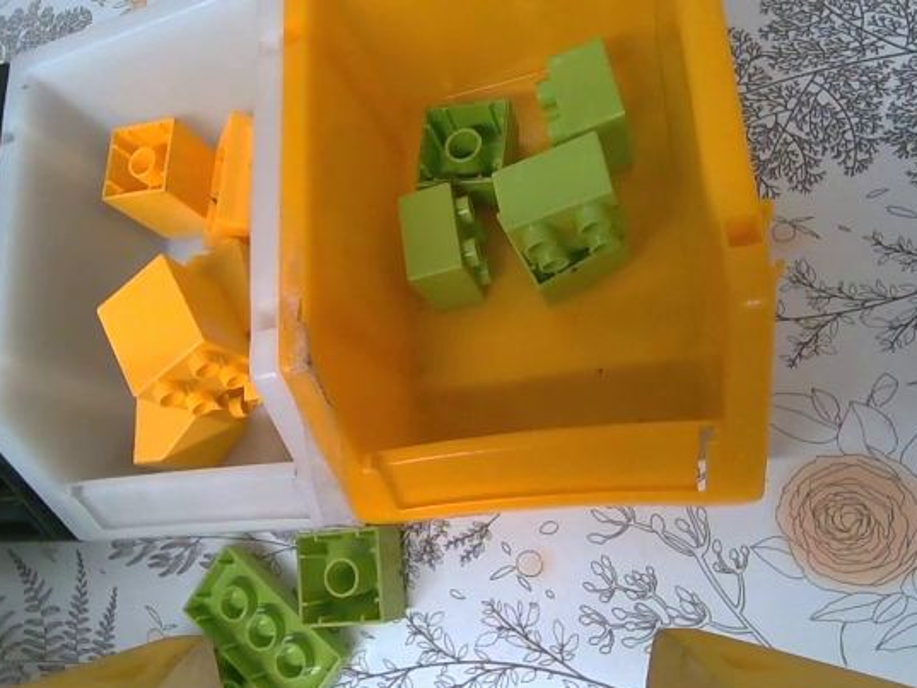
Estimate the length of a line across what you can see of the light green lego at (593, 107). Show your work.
Actual span ~ 2.4 cm
Edges: (547, 121), (621, 100)
Span in the image = sqrt((621 - 547)**2 + (121 - 100)**2) = 77 px
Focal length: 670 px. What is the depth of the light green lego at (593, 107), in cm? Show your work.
Distance from the camera = focal length * actual span / span in the image = 670 * 2.4 / 77 = 20.9 cm
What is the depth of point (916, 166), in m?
0.205
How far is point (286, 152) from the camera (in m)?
0.193
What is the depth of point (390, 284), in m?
0.234
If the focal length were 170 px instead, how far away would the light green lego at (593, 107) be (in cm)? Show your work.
Distance from the camera = focal length * actual span / span in the image = 170 * 2.4 / 77 = 5.3 cm
